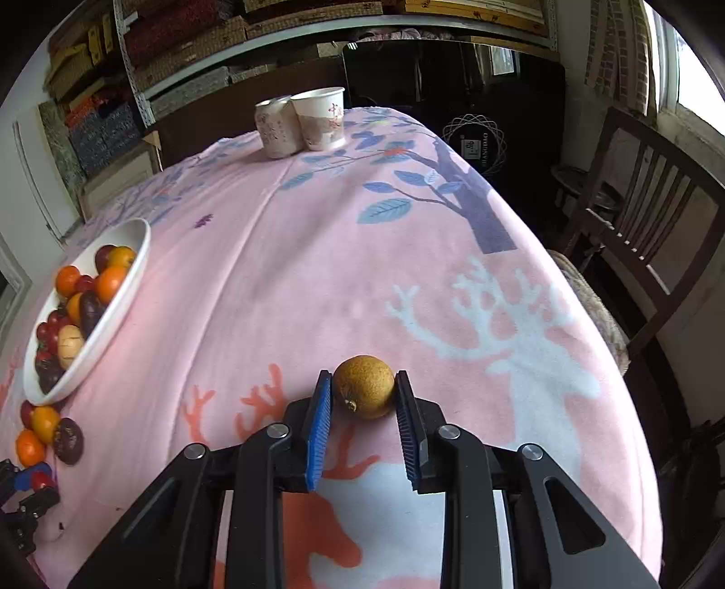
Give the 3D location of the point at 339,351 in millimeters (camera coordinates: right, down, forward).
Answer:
(-13, 21, 141)

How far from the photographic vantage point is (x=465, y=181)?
0.707 ft

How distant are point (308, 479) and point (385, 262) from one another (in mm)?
134

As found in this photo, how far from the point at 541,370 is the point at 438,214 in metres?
0.130

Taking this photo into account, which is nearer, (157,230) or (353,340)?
(353,340)

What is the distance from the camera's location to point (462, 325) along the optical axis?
0.138 meters

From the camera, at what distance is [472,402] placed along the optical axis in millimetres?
113

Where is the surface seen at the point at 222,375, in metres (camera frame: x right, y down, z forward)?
(-0.081, 0.038, 0.140)

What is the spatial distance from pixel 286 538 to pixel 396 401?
80 millimetres

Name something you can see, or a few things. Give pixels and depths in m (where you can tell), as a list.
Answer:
- wooden chair [643,235]
- plate [122,299]
- small brown longan [364,392]: 0.108 m

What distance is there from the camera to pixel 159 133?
0.804 metres

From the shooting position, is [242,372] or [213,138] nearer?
[242,372]

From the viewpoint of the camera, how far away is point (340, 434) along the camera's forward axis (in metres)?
0.116

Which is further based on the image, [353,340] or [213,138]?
[213,138]

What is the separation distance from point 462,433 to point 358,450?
0.054 m

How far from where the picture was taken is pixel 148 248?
0.201 metres

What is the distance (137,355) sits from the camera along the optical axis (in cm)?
16.1

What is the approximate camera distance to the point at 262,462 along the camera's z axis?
0.201 ft
